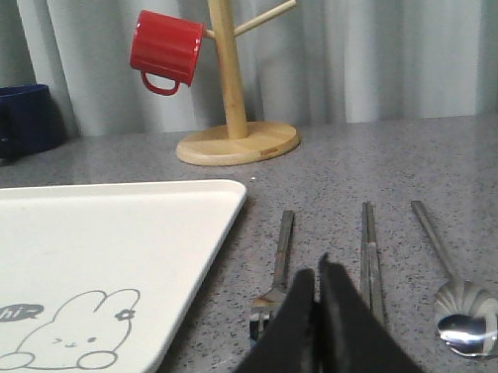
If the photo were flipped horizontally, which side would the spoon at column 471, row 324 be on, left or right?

left

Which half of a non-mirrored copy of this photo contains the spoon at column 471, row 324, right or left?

right

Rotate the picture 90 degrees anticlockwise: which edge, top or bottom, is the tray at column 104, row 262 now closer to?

bottom

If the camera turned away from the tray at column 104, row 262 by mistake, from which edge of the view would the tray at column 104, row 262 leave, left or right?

left

